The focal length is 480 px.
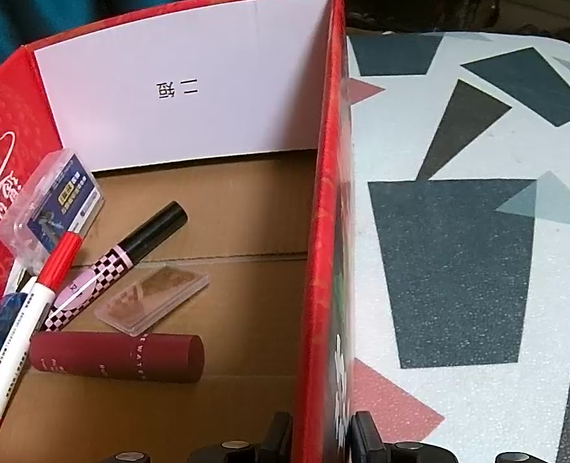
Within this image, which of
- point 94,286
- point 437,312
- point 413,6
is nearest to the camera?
point 437,312

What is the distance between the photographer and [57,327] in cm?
26.7

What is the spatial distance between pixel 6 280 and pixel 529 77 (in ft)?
1.571

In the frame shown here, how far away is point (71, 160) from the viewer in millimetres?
314

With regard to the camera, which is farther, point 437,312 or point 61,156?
point 61,156

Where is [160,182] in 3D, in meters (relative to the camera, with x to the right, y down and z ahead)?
(-0.092, -0.038, 0.352)

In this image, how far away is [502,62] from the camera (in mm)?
444

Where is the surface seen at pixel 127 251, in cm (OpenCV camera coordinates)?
(-9.8, 1.0, 29.2)

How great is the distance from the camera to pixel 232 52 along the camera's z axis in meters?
0.301

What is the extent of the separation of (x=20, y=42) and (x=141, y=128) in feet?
1.231

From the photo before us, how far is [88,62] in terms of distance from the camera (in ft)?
1.022

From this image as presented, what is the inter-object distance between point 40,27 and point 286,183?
1.432 feet

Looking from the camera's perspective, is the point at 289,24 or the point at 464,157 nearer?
the point at 289,24

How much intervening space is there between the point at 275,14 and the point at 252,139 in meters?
0.091

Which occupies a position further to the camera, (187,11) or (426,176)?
(426,176)

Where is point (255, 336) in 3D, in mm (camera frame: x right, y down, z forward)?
(-15, 54, 247)

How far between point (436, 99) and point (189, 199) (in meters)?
0.228

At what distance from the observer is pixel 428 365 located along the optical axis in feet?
0.751

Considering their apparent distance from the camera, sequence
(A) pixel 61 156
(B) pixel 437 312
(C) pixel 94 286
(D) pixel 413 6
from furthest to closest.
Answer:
1. (D) pixel 413 6
2. (A) pixel 61 156
3. (C) pixel 94 286
4. (B) pixel 437 312

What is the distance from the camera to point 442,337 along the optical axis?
0.784 feet

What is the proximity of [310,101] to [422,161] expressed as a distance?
94 mm

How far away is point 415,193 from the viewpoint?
1.044ft

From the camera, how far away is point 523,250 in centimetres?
27.1
